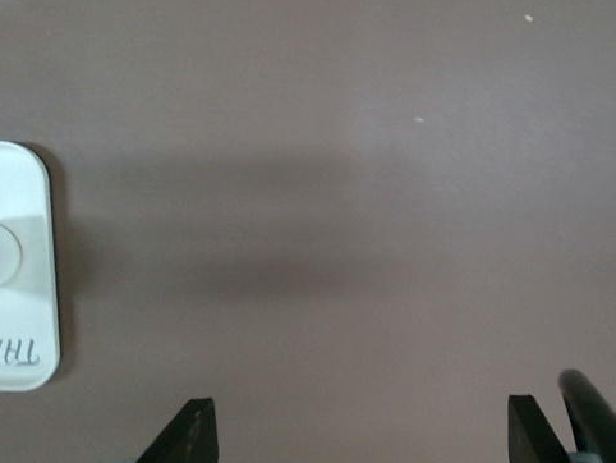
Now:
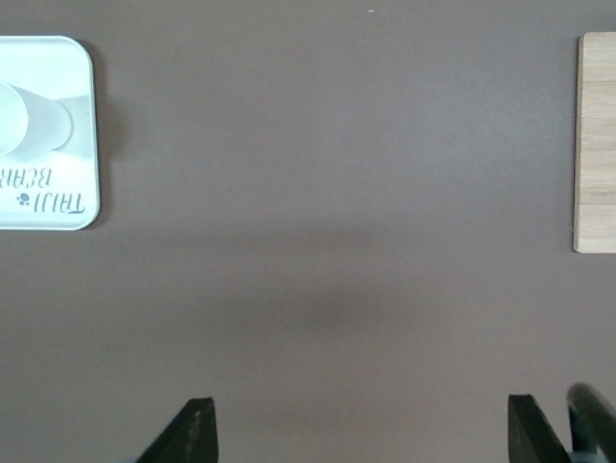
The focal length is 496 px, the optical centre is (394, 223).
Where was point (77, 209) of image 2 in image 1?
[28, 359]
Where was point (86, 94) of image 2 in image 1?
[40, 214]
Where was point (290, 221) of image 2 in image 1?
[310, 376]
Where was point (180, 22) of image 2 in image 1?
[169, 124]
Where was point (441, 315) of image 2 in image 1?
out of view
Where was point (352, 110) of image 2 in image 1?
[391, 243]
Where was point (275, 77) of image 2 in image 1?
[294, 199]
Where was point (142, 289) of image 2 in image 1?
[117, 456]
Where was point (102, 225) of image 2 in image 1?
[62, 380]
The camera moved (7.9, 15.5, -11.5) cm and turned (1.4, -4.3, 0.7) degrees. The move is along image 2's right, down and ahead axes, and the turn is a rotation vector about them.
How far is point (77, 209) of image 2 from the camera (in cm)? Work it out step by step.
Same point in image 1: (28, 359)
Lens distortion: small
Corrected for the turn = (28, 359) rotated by (-1.4, 4.3, -0.7) degrees = (82, 369)
Shift in y = 369 - 209 = 160 px
Pixels from centre = 369 - 223 = 146 px
Depth = (focal length * move down - pixels from centre * move ahead) / shift = (496 * 15.5 - 146 * (-11.5)) / 160 = (7688 - (-1679)) / 160 = 9367 / 160 = 58.5 cm
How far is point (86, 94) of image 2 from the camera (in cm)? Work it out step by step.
Same point in image 1: (40, 214)
Lens distortion: small
Corrected for the turn = (40, 214) rotated by (-1.4, 4.3, -0.7) degrees = (93, 230)
Shift in y = 230 - 94 = 136 px
Pixels from centre = 230 - 223 = 7 px
Depth = (focal length * move down - pixels from centre * move ahead) / shift = (496 * 15.5 - 7 * (-11.5)) / 136 = (7688 - (-80.5)) / 136 = 7768.5 / 136 = 57.1 cm
